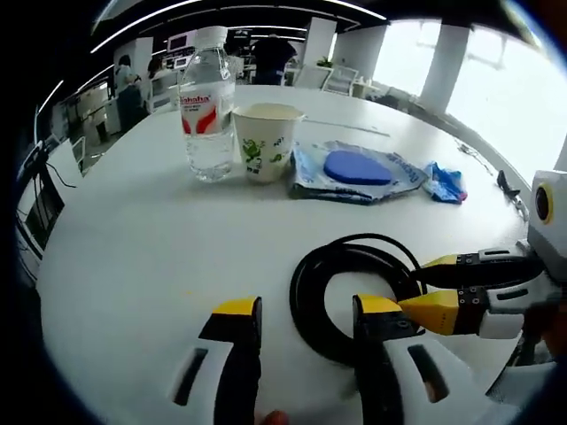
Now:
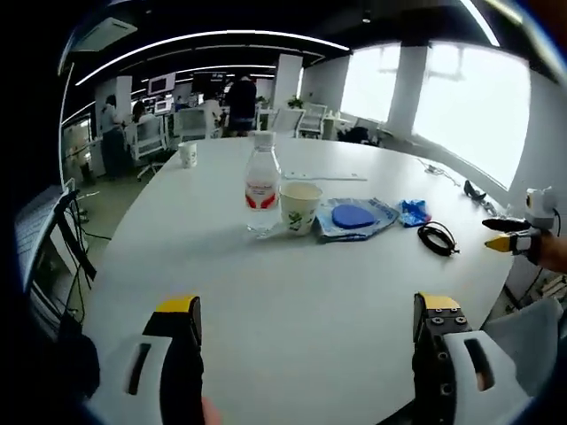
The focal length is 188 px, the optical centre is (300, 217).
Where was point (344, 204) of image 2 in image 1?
[348, 150]
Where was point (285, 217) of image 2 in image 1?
[242, 152]
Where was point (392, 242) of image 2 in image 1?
[411, 216]
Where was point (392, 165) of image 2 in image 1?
[421, 131]
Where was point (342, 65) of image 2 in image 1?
[378, 34]
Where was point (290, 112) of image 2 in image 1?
[316, 69]
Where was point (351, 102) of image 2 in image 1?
[384, 71]
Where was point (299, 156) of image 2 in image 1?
[310, 102]
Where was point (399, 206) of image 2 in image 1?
[428, 168]
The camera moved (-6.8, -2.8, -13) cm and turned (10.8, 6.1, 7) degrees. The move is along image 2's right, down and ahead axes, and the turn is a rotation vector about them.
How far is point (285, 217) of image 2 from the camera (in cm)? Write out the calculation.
Match in image 1: (242, 152)
Lens distortion: too large to triangulate
Depth ≈ 32.5 cm
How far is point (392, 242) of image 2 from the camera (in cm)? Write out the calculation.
Match in image 1: (411, 216)
Lens distortion: too large to triangulate
Depth ≈ 36.3 cm
